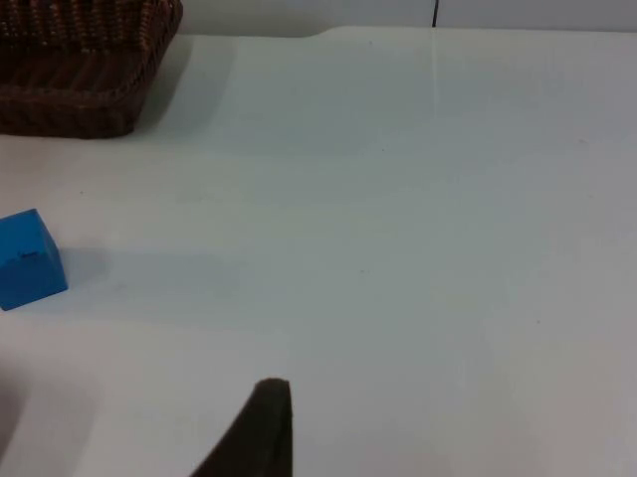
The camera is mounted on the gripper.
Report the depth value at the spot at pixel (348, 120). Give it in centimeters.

About 61.5 cm.

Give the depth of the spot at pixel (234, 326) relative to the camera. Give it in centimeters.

About 45.7 cm.

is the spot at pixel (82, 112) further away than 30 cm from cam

Yes.

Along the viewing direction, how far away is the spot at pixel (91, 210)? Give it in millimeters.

About 538 mm.

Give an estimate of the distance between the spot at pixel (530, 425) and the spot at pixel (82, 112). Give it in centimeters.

About 45.1 cm.

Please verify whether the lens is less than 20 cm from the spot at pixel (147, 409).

No.

